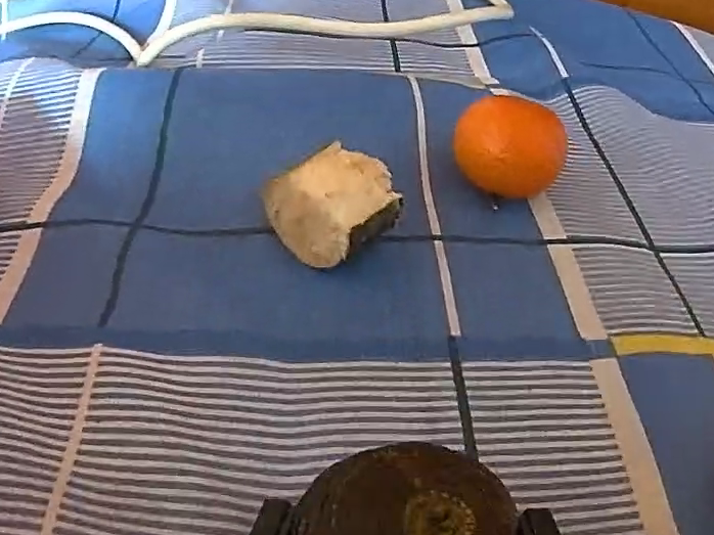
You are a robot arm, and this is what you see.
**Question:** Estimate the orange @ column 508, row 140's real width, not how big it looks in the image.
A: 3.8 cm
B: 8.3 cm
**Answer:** A

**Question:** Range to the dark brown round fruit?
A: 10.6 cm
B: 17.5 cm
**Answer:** A

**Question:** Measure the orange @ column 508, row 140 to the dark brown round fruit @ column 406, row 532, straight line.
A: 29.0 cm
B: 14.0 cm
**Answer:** B

